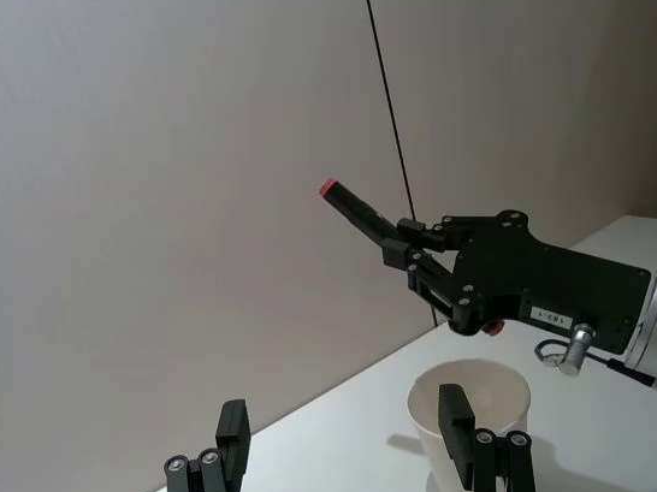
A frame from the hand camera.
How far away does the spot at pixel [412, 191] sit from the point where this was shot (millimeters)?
574 mm

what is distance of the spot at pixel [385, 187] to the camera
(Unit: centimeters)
55.4 cm

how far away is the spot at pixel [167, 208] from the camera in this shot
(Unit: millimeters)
443 mm

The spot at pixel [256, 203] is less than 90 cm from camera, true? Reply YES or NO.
YES

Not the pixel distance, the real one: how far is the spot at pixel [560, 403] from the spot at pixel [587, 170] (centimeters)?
41.3 cm

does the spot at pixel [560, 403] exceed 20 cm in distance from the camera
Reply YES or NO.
YES

